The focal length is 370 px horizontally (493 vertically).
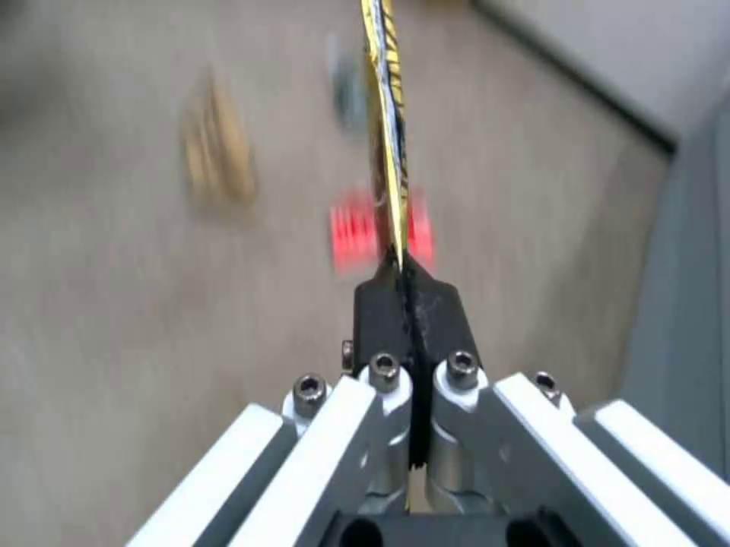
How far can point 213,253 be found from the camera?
44.7 centimetres

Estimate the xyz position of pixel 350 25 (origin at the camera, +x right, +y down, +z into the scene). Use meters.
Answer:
(-0.042, -0.488, 0.955)

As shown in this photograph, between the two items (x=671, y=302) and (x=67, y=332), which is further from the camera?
(x=671, y=302)

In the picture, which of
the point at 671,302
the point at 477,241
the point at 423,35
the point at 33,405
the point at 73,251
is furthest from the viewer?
the point at 423,35

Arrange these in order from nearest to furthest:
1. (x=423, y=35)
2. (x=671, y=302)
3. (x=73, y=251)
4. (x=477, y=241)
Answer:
1. (x=73, y=251)
2. (x=671, y=302)
3. (x=477, y=241)
4. (x=423, y=35)

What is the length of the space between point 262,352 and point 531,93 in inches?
42.42

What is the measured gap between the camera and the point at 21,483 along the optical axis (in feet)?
0.920

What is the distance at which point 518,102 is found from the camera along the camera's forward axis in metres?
1.055

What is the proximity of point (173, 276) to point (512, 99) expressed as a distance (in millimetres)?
983

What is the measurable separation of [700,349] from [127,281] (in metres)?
0.578

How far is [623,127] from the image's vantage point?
4.107ft

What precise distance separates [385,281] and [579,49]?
1.473 meters

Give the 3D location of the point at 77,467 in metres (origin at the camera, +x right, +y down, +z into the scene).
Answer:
(-0.233, 0.117, 0.295)

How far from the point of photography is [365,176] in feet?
2.065

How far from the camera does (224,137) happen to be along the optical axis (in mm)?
502

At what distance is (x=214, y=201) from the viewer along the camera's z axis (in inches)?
19.00

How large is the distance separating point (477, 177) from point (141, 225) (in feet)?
1.957

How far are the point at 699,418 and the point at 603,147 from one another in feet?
3.185

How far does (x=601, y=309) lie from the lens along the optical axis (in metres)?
0.645

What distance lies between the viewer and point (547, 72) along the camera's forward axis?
1300 millimetres

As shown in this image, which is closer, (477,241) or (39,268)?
(39,268)

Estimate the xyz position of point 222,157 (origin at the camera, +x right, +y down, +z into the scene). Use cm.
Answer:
(-19.3, -11.9, 49.5)
